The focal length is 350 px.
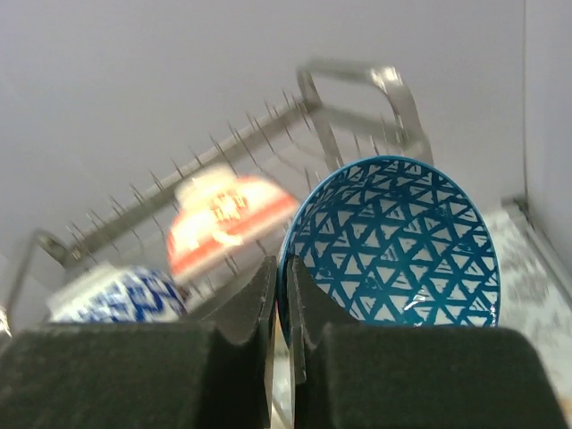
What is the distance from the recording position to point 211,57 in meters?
0.533

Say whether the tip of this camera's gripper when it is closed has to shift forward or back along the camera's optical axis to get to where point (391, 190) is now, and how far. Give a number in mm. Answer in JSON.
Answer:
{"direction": "forward", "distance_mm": 31}

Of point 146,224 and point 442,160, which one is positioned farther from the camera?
point 442,160

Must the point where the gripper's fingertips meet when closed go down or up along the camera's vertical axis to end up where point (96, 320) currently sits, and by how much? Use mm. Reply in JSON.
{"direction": "down", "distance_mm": 45}

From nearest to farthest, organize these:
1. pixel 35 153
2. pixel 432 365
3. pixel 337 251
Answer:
1. pixel 432 365
2. pixel 337 251
3. pixel 35 153

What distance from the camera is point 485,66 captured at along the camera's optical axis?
1.736 feet

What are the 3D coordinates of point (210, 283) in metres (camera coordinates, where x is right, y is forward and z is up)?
(-0.055, 0.254, -0.047)

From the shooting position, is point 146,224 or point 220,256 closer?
point 220,256

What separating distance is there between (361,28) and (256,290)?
52.2cm

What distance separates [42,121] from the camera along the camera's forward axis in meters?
0.596

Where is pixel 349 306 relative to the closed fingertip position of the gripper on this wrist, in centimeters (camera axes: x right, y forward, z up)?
(3.6, 4.5, -2.9)

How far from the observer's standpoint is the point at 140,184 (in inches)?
26.41

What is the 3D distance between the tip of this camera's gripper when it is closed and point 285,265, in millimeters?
18

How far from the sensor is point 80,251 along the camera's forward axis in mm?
438

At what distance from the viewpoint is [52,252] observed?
0.412 meters

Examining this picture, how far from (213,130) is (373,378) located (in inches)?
24.37

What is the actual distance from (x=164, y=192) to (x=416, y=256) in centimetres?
35.7

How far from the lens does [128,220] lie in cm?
45.4

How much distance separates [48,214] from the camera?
0.719m

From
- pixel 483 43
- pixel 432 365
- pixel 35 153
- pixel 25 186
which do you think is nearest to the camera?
pixel 432 365

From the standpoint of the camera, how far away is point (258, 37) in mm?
523

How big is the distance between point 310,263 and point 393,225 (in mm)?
51

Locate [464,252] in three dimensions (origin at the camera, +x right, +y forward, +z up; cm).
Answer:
(9.4, 18.4, -1.8)

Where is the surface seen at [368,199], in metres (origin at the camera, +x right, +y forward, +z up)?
(0.043, 0.182, 0.010)

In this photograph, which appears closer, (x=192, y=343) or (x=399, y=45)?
(x=192, y=343)

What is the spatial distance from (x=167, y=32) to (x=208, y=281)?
0.424m

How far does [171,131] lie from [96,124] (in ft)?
0.417
